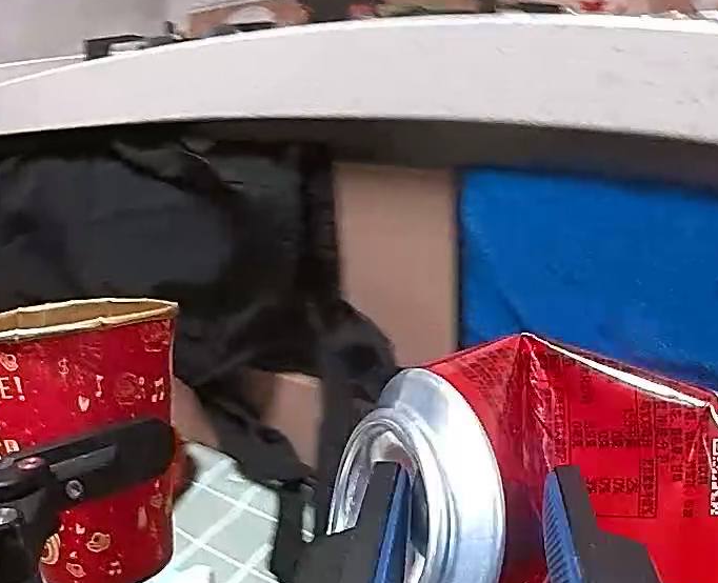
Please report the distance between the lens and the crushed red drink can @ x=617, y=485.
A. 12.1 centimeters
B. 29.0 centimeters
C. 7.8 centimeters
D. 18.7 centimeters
A. 12.1 centimeters
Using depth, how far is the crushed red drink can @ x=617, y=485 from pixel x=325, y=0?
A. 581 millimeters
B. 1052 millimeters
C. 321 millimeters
B. 1052 millimeters
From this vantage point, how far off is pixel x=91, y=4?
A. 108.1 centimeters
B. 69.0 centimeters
A. 108.1 centimeters
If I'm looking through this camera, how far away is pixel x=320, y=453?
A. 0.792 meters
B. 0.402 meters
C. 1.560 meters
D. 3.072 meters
B. 0.402 meters
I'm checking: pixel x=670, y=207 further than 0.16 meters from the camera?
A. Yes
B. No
A. Yes
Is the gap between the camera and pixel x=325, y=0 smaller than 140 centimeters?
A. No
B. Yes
B. Yes
